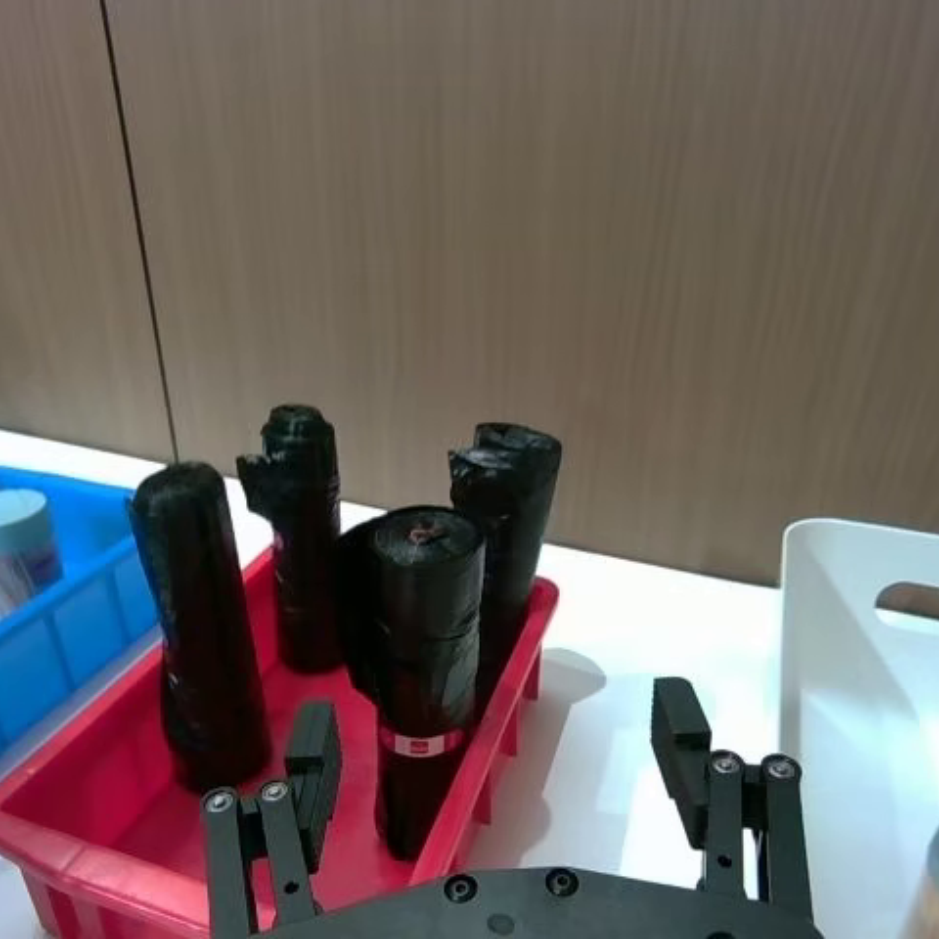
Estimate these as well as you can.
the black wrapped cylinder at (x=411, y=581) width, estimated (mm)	50
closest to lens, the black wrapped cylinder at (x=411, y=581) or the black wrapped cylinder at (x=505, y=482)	black wrapped cylinder at (x=411, y=581)
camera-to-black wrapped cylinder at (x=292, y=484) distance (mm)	412
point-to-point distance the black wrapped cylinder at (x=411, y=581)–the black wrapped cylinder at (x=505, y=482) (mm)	109
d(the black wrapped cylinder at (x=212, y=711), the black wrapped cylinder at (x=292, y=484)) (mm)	120
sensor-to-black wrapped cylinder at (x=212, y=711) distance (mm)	360
